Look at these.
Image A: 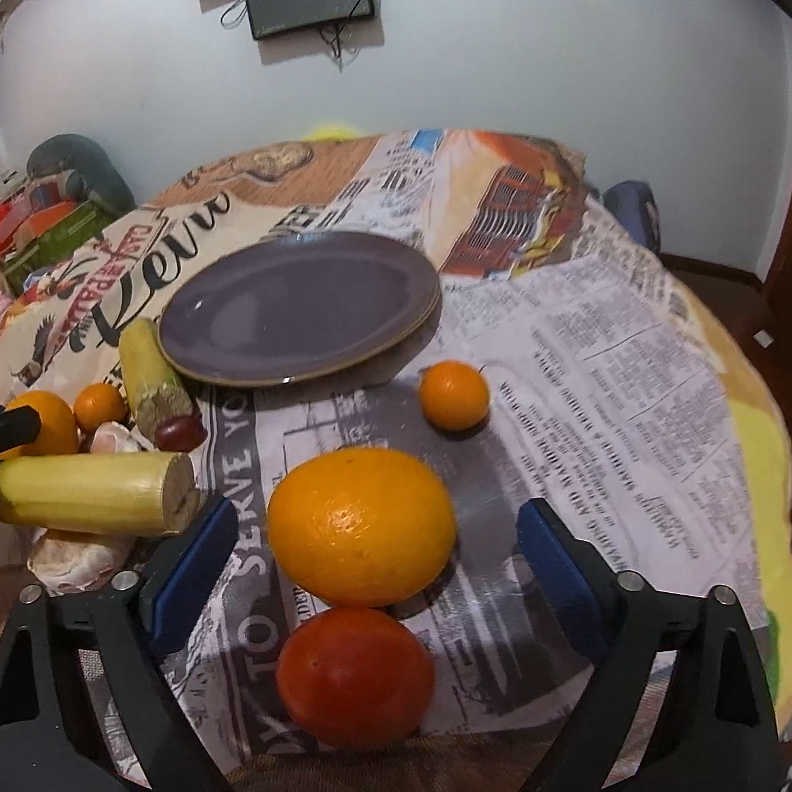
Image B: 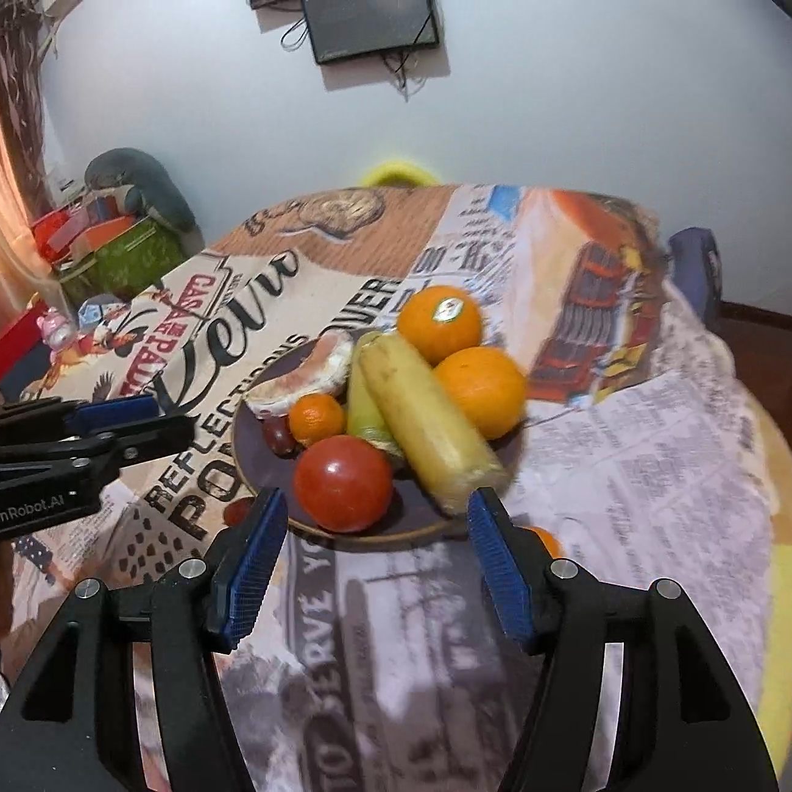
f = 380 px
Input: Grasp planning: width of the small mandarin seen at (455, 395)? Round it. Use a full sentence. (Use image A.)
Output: Width-wise, the small mandarin seen at (455, 395) comes in at 0.03 m.
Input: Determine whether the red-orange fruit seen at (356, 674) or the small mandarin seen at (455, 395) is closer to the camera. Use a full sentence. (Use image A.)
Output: Of the two, the red-orange fruit seen at (356, 674) and the small mandarin seen at (455, 395), the one nearest the camera is the red-orange fruit.
